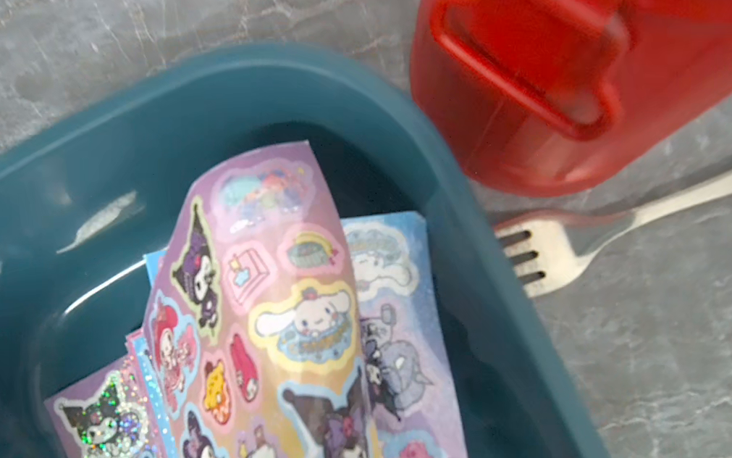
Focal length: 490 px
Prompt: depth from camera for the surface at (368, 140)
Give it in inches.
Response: 5.1

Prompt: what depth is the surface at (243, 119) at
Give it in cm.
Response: 12.9

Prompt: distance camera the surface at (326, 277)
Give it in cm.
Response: 10.2

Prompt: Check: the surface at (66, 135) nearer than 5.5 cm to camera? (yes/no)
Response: No

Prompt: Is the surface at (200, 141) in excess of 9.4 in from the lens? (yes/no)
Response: No

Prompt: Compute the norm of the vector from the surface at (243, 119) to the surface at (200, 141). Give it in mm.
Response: 14

